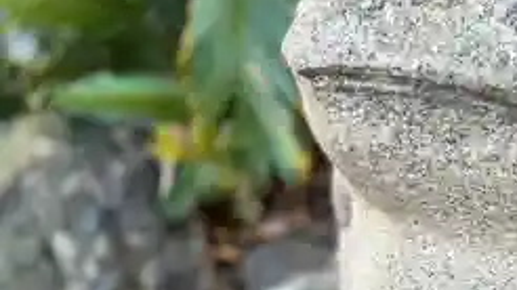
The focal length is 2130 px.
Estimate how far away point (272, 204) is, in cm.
127.3
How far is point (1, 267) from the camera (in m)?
1.12
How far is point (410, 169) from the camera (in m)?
0.74
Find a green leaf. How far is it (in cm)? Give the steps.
Pixel: (122, 97)
Edge pixels: (47, 93), (185, 101)
Span in the image = sqrt((185 - 47)^2 + (101 - 93)^2) = 138 px
Actual span ≈ 7.4 cm
Depth = focal length * actual span / span in the image = 2130 * 7.4 / 138 = 114.2 cm
